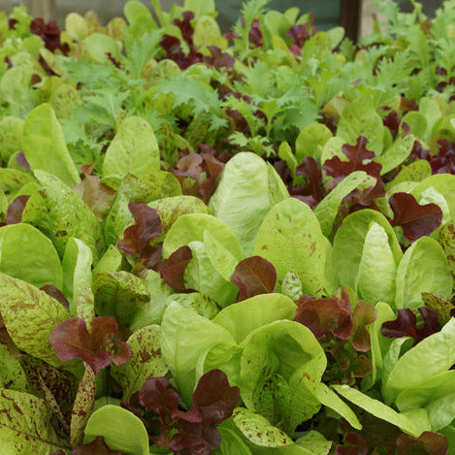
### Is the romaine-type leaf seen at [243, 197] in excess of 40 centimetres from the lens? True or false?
True

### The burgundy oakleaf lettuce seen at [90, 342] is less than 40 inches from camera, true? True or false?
True

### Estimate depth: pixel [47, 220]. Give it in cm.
81.1 centimetres

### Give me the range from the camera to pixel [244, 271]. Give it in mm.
734 millimetres

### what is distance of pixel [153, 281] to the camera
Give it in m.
0.778 metres

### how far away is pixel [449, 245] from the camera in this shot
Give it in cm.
81.1 centimetres

